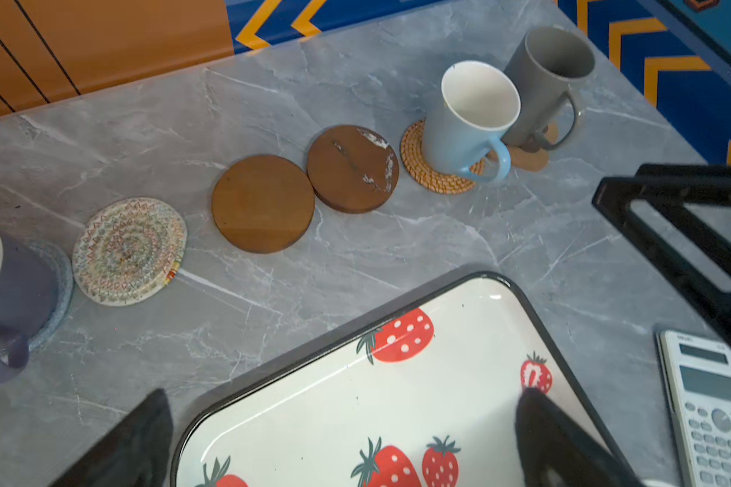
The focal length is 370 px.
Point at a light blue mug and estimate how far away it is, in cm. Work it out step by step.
Position in the image: (467, 125)
Edge pixels: (428, 113), (510, 128)
Apparent size = √((510 - 428)² + (128 - 113)²) = 83 px
Physical size ≈ 8.3 cm
Depth = focal length × physical size / apparent size = 370 × 8.3 / 83 = 37.0 cm
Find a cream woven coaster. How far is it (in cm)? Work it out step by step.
Position in the image: (129, 250)
Edge pixels: (93, 215), (165, 287)
Apparent size = √((165 - 93)² + (287 - 215)²) = 102 px
Physical size ≈ 10.6 cm
Depth = focal length × physical size / apparent size = 370 × 10.6 / 102 = 38.5 cm
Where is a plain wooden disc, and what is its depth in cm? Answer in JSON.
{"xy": [262, 205], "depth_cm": 40.5}
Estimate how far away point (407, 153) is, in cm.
46.6
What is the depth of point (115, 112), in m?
0.45
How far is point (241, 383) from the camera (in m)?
0.34
